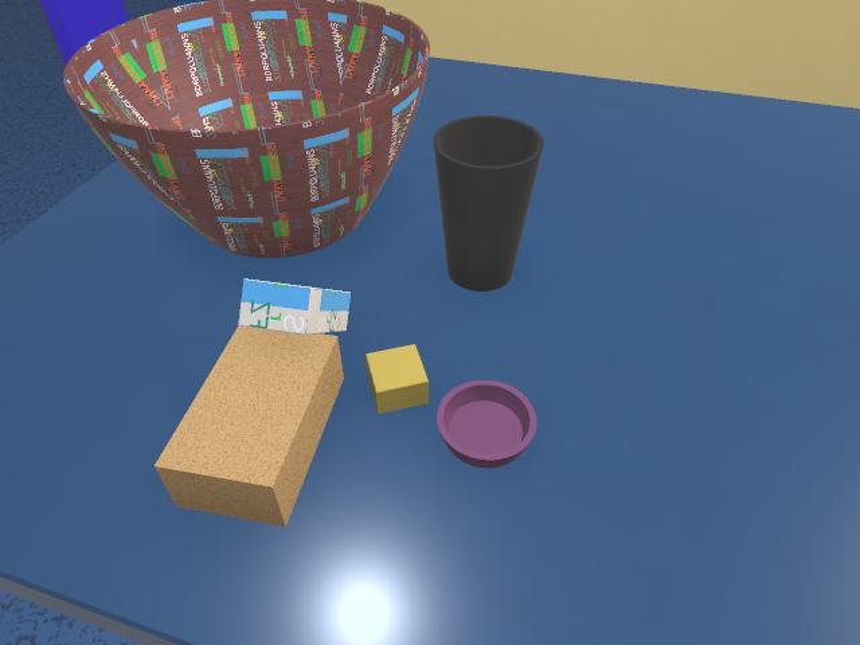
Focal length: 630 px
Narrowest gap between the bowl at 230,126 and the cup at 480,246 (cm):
2.8 centimeters
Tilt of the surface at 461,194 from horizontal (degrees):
84 degrees
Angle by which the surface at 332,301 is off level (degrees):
90 degrees
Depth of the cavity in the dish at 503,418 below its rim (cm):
1.2 centimeters
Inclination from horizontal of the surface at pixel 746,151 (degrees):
0 degrees
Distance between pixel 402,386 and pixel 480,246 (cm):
12.1 centimeters
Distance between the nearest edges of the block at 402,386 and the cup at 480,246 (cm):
8.4 centimeters
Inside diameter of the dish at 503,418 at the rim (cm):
5.0 centimeters
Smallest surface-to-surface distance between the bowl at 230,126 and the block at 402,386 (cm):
11.8 centimeters
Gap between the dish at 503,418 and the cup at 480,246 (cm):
9.9 centimeters
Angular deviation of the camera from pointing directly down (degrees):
46 degrees
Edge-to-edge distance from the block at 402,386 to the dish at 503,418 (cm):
1.2 centimeters
